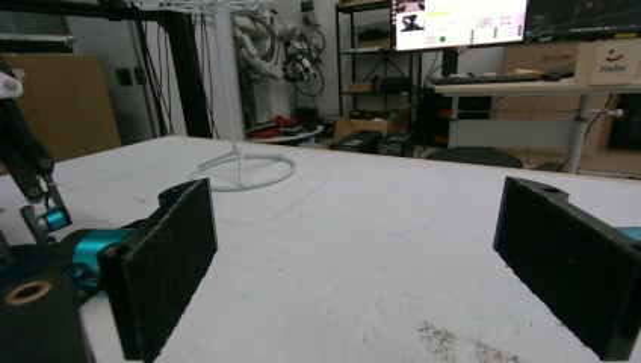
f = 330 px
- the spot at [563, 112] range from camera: 2.13 m.
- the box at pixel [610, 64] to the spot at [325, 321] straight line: 1.45 m.
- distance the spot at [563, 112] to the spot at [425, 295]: 2.51 m.
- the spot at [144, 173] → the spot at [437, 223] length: 0.39 m.
